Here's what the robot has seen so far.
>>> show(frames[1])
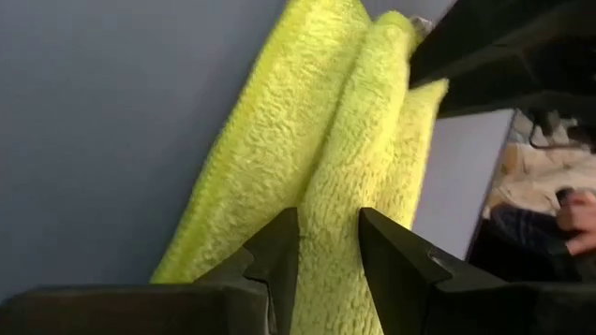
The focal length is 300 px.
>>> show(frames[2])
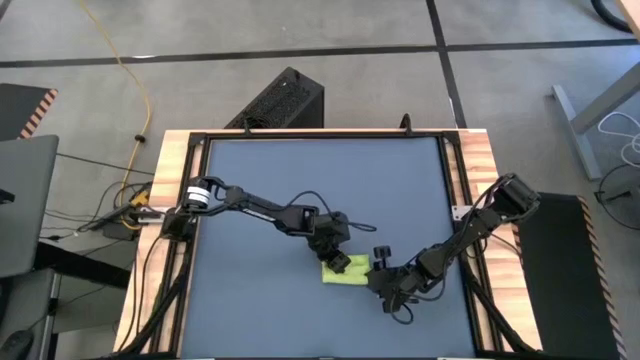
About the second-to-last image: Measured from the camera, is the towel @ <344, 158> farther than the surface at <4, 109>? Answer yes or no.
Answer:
yes
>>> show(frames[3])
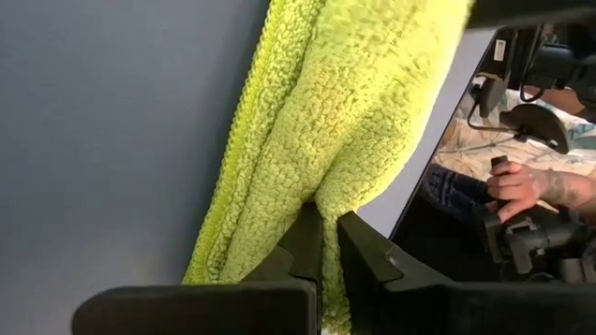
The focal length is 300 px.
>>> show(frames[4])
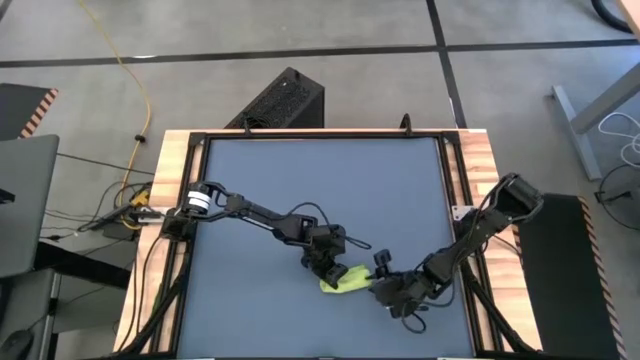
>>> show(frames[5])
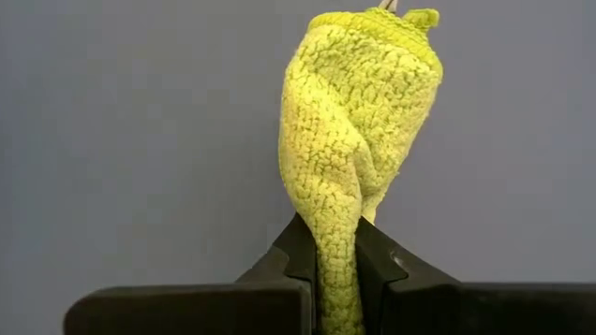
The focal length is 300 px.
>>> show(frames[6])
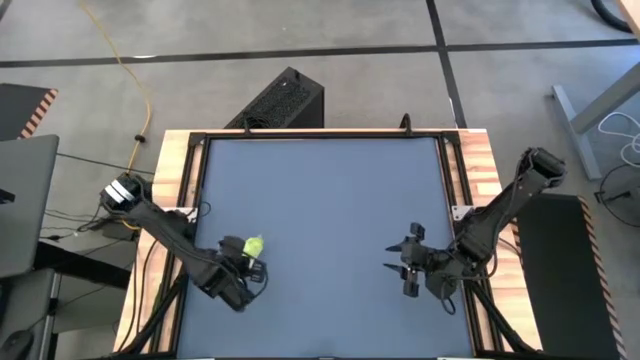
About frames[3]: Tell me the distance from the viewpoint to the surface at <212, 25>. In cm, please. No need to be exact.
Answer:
8 centimeters
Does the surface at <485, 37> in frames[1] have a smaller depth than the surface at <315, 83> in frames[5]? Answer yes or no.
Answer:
no
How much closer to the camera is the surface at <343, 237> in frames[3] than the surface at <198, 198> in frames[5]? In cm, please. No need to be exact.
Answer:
9 centimeters
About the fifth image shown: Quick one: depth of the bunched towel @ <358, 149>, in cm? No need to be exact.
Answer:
8 centimeters
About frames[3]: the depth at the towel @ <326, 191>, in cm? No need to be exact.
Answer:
10 centimeters
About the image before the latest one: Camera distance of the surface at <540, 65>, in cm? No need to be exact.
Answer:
23 centimeters
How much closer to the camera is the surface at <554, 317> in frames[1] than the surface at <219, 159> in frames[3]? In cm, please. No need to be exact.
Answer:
7 centimeters
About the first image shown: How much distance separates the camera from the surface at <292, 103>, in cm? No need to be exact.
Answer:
11 centimeters
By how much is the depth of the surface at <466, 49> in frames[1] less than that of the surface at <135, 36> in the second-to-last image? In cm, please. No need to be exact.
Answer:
6 centimeters
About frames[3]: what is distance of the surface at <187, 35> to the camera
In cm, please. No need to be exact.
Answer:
8 centimeters
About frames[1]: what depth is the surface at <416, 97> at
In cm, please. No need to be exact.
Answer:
12 centimeters
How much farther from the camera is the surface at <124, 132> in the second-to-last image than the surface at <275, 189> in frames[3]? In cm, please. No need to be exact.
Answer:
7 centimeters
